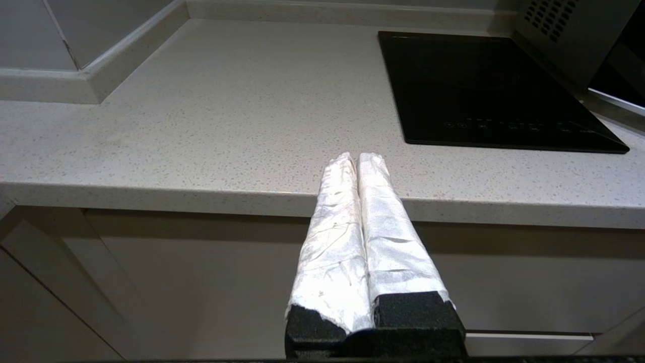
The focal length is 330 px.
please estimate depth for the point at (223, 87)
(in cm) Approximately 55.2 cm
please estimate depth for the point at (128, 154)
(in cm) Approximately 41.7 cm
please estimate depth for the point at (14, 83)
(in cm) Approximately 48.2 cm
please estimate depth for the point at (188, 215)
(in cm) Approximately 42.3 cm
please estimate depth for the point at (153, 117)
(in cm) Approximately 47.8 cm
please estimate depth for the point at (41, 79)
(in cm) Approximately 47.5 cm
